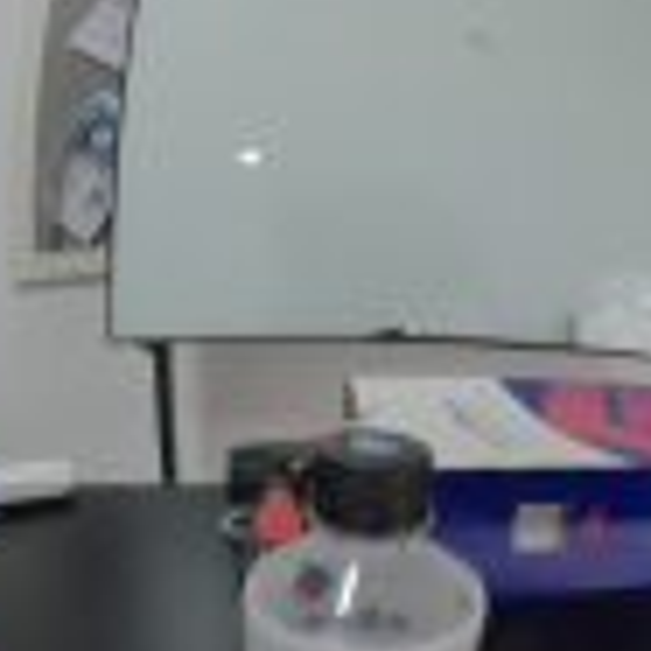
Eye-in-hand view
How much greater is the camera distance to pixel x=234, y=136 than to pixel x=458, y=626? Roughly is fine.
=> 754 mm
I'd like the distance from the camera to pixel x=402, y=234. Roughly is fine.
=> 895 mm
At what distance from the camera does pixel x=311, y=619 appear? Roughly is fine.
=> 131 mm
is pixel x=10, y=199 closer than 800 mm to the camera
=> No
